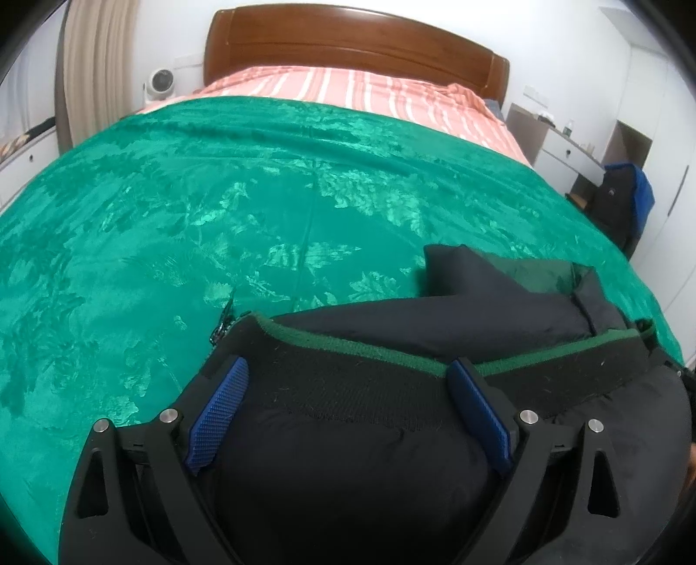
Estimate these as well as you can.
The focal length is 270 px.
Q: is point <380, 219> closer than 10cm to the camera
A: Nope
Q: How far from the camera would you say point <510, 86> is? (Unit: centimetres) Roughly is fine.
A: It's 116cm away.
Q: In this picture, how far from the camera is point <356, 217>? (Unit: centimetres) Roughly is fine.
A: The camera is 25cm from point <356, 217>.
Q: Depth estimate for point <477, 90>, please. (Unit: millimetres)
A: 1132mm or so.
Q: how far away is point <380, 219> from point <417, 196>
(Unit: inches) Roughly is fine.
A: Approximately 4in.
